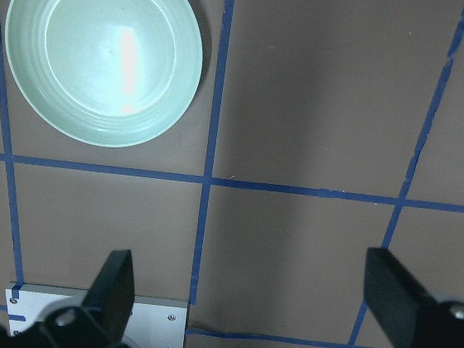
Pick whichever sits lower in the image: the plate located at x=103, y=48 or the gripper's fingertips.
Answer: the gripper's fingertips
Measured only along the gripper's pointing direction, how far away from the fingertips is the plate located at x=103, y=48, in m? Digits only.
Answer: 0.269
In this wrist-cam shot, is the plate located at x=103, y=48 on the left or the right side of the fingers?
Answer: left
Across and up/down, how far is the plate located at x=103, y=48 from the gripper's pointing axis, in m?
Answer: 0.139 left, then 0.105 up
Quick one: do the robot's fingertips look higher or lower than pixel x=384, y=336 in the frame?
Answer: higher
